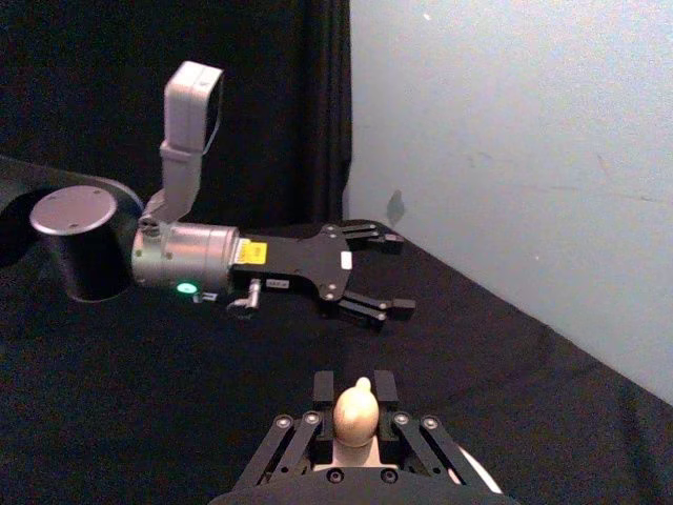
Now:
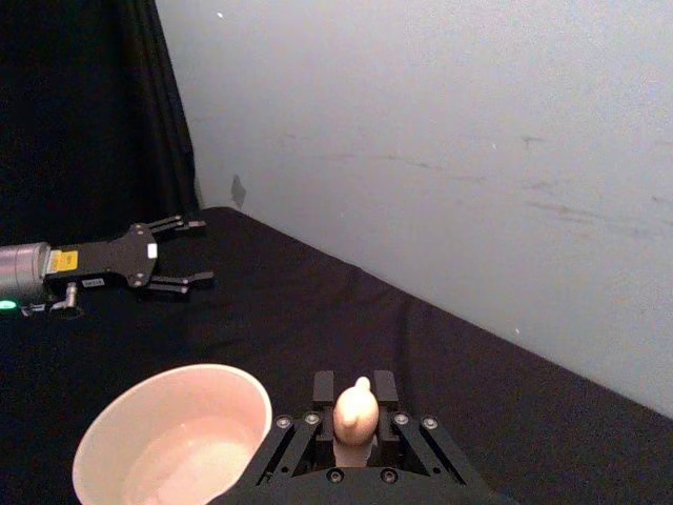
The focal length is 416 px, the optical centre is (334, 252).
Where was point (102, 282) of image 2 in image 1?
[287, 285]
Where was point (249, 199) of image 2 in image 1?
[408, 218]
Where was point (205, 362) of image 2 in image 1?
hidden
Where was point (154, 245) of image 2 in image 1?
[348, 254]
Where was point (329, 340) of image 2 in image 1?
[526, 415]
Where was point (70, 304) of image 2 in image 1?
[253, 304]
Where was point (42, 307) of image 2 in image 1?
[213, 297]
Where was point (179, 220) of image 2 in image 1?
[373, 230]
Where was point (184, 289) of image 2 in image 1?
[381, 316]
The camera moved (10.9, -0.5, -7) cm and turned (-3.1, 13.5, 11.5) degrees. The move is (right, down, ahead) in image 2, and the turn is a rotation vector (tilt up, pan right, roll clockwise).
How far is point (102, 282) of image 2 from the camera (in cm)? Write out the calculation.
Same point in image 1: (287, 285)
Lens distortion: small
Corrected for the turn = (287, 285) rotated by (3.1, -13.5, -11.5) degrees = (190, 283)
Shift in x = 190 − 102 = 88 px
Pixels from centre = 190 − 334 = -144 px
Depth = (focal length × move right − pixels from centre × move ahead) ÷ shift = (416 × 10.9 − (-144) × (-7)) ÷ 88 = (4534.4 − 1008) ÷ 88 = 3526.4 ÷ 88 = 40.1 cm
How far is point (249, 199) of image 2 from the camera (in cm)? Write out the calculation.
Same point in image 1: (408, 218)
Lens distortion: small
Corrected for the turn = (408, 218) rotated by (3.1, -13.5, -11.5) degrees = (300, 192)
Shift in x = 300 − 249 = 51 px
Pixels from centre = 300 − 334 = -34 px
Depth = (focal length × move right − pixels from centre × move ahead) ÷ shift = (416 × 10.9 − (-34) × (-7)) ÷ 51 = (4534.4 − 238) ÷ 51 = 4296.4 ÷ 51 = 84.2 cm
